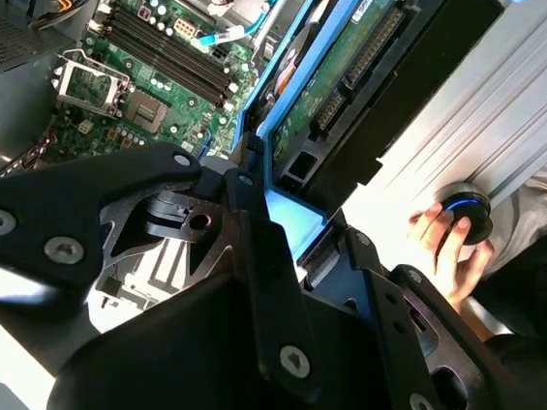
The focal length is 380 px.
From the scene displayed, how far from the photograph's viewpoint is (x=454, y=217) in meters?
0.46

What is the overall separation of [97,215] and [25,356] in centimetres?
2.8

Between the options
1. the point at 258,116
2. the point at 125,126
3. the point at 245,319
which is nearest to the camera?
the point at 245,319

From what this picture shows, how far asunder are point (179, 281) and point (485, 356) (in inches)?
14.99

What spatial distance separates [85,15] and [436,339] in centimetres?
41.9

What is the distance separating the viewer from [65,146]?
44.0 centimetres

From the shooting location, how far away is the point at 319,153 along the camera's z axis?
0.400 feet

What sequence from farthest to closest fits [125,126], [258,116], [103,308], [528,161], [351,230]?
[528,161] → [125,126] → [103,308] → [258,116] → [351,230]

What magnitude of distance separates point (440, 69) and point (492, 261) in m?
0.79

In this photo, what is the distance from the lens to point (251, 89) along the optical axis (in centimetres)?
39.8

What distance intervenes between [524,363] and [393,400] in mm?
728

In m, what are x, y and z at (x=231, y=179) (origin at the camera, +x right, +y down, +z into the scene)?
(-0.013, -0.008, 0.115)

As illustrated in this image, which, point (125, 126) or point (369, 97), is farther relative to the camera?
point (125, 126)

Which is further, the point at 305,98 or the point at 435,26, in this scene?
the point at 305,98

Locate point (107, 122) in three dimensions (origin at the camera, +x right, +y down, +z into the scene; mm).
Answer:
(-187, -94, 424)

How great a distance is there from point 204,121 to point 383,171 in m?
0.22

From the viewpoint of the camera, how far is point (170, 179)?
10.0 centimetres

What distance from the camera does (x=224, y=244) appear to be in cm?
9.8

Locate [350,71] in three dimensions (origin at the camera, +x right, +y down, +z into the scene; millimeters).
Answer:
(22, -39, 111)

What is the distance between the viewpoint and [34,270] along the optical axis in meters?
0.06

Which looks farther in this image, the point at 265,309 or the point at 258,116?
the point at 258,116

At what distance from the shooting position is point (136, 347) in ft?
0.20

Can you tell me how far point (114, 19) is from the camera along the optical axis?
36.2 cm
